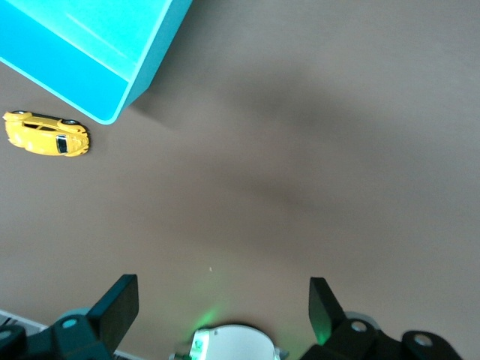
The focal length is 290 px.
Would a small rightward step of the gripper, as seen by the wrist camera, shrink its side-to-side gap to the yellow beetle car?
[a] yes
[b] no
b
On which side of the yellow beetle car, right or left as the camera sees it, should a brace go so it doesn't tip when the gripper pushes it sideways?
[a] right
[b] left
b
